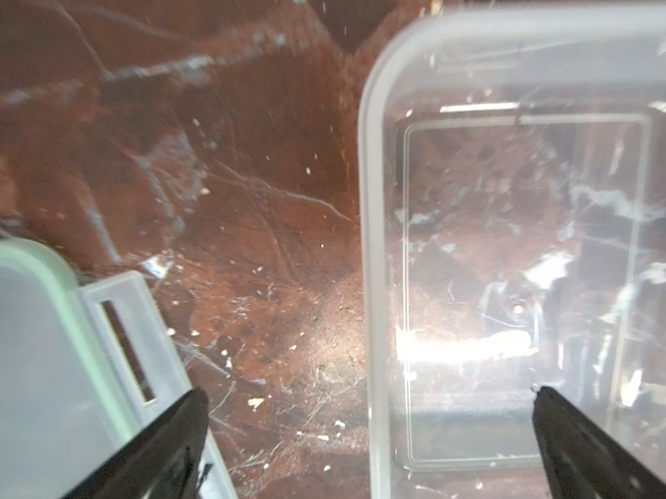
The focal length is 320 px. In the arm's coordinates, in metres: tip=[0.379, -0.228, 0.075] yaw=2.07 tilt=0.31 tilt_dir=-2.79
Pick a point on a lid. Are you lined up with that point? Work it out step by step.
Lid: at (597, 151)
Where the gripper would land: (365, 319)
Gap right in the image ≈ 0.099 m
Gap up in the image ≈ 0.071 m
Image right, in the arm's axes = (cos(yaw), sin(yaw)) = (cos(2.07), sin(2.07)) = (-0.479, 0.878)
Image up, in the arm's axes = (-sin(yaw), cos(yaw)) = (-0.878, -0.479)
Move = gap right × image right + gap up × image up = 0.099 × (-0.479, 0.878) + 0.071 × (-0.878, -0.479) = (-0.110, 0.053) m
Target = tip + move = (0.379, -0.228) + (-0.110, 0.053) = (0.269, -0.175) m
Length of the move = √((-0.110)² + 0.053²) = 0.122 m
Lined up (within 0.02 m)? 0.122 ≥ 0.02, so no
